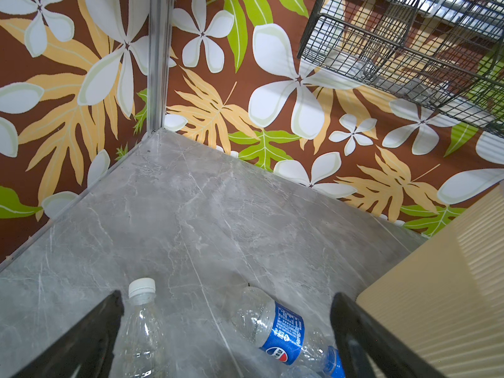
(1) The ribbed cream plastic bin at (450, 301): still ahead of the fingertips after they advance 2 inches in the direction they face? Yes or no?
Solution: yes
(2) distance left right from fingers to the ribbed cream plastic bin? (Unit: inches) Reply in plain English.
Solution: The sideways correction needed to align the end effector with the ribbed cream plastic bin is 9.0 inches to the right.
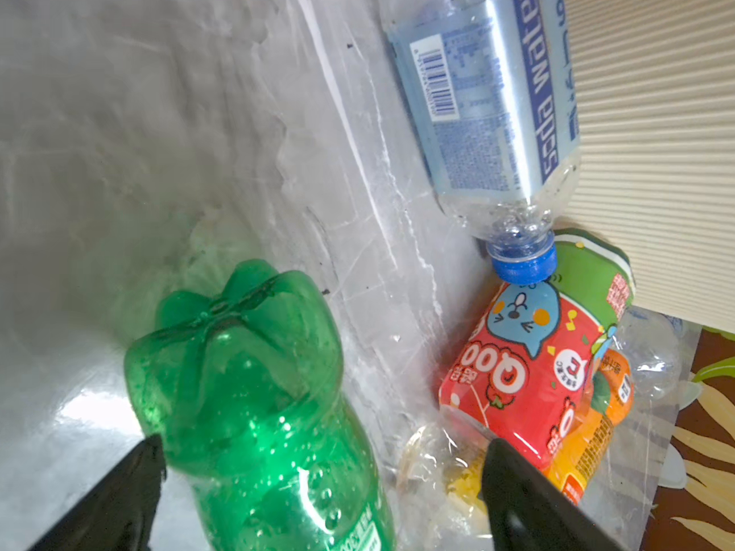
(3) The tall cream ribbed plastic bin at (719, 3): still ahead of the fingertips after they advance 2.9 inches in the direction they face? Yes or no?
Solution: yes
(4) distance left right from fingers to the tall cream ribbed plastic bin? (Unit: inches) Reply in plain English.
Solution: The sideways correction needed to align the end effector with the tall cream ribbed plastic bin is 6.4 inches to the right.
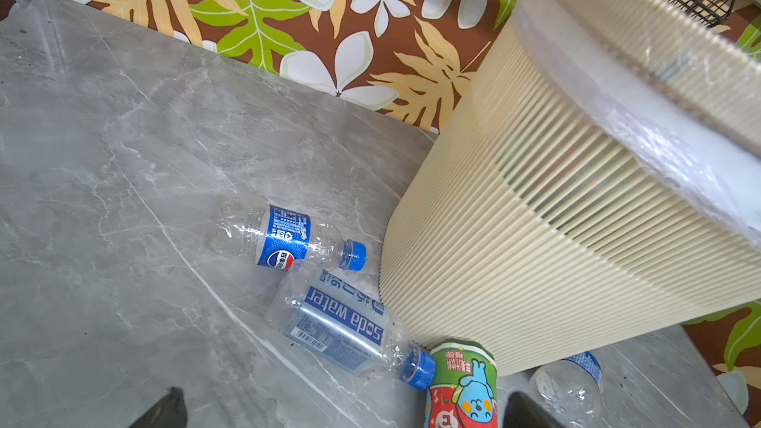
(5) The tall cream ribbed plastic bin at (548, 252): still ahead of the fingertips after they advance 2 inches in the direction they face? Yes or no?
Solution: yes
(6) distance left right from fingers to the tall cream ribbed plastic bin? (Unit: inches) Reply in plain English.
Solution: The sideways correction needed to align the end effector with the tall cream ribbed plastic bin is 5.5 inches to the right.
